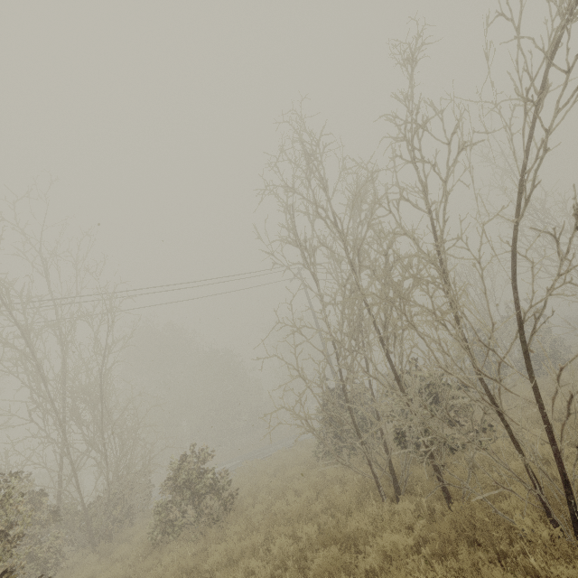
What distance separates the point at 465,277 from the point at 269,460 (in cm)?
1760

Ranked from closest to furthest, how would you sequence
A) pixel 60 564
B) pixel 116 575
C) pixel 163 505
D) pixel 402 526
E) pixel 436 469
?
pixel 402 526
pixel 436 469
pixel 116 575
pixel 163 505
pixel 60 564

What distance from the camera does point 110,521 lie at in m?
12.2

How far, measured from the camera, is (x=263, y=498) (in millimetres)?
10273

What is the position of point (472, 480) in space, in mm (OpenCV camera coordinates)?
(4402, 4597, 6922)

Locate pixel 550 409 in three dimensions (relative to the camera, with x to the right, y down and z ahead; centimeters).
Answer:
(956, 441, 1057)

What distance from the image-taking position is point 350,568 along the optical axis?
5363 mm

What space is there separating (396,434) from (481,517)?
4.50 m

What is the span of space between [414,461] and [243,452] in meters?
25.2

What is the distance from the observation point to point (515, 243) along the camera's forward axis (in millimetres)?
4566

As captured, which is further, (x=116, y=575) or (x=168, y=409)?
(x=168, y=409)

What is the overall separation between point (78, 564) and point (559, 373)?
1647 cm

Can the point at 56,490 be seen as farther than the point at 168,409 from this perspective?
No

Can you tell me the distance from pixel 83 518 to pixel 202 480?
676 centimetres

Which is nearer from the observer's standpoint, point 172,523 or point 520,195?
point 520,195

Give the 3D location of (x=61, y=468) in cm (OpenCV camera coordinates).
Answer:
(-965, 761, 1227)

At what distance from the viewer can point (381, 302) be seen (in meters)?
5.27

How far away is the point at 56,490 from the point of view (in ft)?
39.2

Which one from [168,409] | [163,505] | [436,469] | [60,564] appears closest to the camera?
[436,469]

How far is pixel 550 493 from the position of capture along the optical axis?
5094mm

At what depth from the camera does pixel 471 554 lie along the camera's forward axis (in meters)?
4.75
